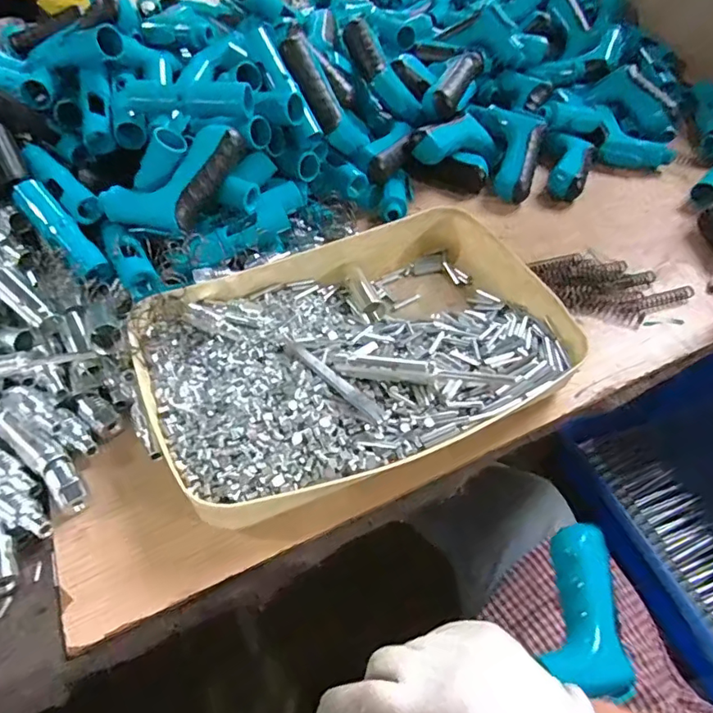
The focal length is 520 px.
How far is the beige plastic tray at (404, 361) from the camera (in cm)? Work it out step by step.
Edges: (151, 434), (558, 297)
Actual size ~ 36.3 cm
Size in the image = sqrt((558 - 151)**2 + (434 - 297)**2) = 429 px
Depth = focal length * actual size / size in the image = 520 * 36.3 / 429 = 44.0 cm
